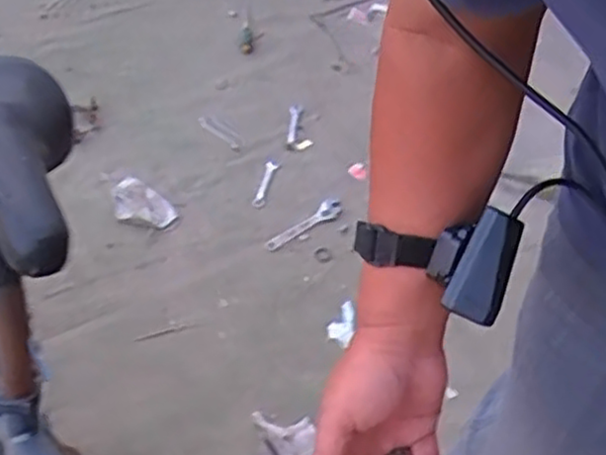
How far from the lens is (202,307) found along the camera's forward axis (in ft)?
4.38

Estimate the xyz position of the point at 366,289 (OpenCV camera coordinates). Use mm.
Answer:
(41, 40, 467)

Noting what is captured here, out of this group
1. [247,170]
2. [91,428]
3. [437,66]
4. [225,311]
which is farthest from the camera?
[247,170]

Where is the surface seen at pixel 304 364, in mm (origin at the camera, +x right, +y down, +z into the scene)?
(4, 242, 1268)

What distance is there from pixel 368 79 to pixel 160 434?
0.94 metres

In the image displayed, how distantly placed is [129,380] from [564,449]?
846mm

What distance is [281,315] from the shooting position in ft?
4.33

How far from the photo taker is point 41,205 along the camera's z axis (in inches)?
18.38

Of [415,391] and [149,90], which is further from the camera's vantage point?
[149,90]

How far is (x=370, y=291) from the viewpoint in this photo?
1.527ft

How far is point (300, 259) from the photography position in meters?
1.39

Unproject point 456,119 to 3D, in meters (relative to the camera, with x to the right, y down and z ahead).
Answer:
(0.092, -0.065, 0.430)

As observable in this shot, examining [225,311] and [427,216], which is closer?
[427,216]

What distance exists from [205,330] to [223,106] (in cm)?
54.5

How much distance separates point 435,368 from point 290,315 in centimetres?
83.9

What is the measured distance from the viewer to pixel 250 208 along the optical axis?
57.31 inches

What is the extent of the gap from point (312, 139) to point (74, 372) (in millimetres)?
692

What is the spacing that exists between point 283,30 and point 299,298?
0.76 m

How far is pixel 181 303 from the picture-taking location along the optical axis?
1.34 meters

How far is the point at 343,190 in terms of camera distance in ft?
4.88

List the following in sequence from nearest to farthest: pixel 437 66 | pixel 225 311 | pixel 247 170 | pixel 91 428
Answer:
pixel 437 66 < pixel 91 428 < pixel 225 311 < pixel 247 170

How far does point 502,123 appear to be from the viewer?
44.2 cm

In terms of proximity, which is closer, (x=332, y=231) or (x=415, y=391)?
(x=415, y=391)
